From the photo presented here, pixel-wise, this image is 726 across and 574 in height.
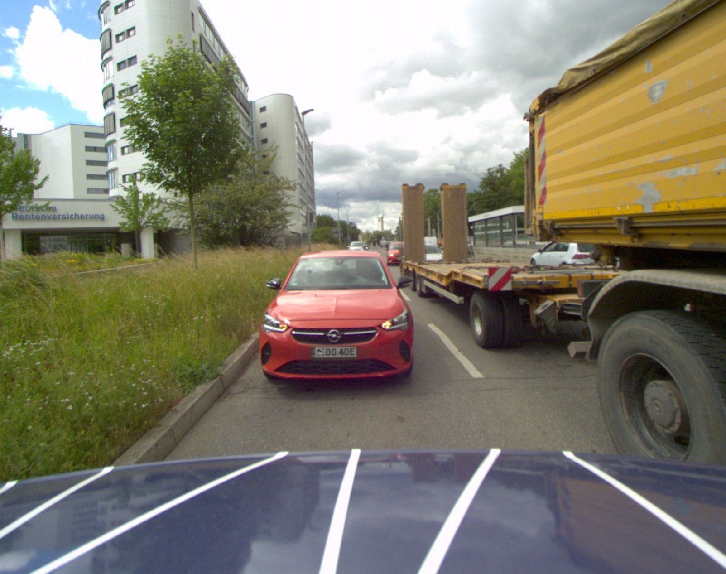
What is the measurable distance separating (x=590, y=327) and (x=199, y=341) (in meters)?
4.31

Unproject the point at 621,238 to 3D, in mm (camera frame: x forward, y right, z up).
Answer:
(2391, 1495, 284)

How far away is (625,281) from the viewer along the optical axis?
2.91 meters

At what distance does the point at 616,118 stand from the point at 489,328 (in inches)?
134

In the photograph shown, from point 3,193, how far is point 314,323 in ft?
57.5

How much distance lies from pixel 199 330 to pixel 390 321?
3.09m

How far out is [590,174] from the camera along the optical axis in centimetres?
266

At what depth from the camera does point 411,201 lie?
1412cm

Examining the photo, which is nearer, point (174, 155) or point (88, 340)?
point (88, 340)

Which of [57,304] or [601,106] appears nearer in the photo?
[601,106]

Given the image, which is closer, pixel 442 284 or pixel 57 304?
pixel 57 304

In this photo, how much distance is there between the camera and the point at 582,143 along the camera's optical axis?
271 cm

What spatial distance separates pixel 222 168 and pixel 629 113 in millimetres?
11141

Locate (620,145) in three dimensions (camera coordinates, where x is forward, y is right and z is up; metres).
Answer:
(2.36, 1.51, 0.83)

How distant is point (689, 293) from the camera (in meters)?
2.91

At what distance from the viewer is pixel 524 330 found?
578 centimetres

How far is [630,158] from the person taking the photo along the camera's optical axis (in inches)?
89.2

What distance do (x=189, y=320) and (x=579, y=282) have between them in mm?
5940

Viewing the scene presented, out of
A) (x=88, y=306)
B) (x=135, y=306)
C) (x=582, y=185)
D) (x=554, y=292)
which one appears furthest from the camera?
(x=135, y=306)

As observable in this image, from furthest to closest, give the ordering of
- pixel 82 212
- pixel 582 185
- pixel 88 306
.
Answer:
pixel 82 212 → pixel 88 306 → pixel 582 185

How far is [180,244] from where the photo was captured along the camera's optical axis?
146ft

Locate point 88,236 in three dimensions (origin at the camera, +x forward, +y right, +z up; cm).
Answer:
(4078, -2757, 514)

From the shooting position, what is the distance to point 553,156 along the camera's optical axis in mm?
3122
